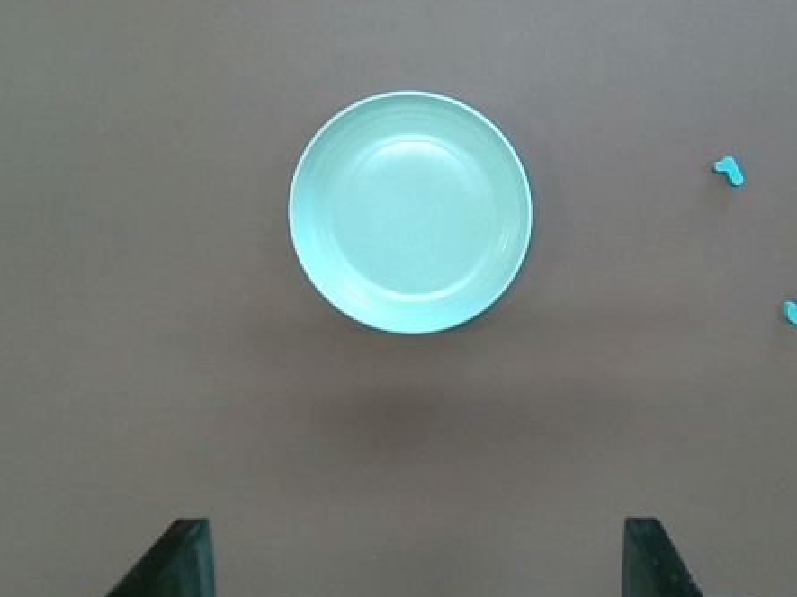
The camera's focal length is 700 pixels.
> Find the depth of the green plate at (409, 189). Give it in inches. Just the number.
23.0
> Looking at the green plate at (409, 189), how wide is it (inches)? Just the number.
7.8
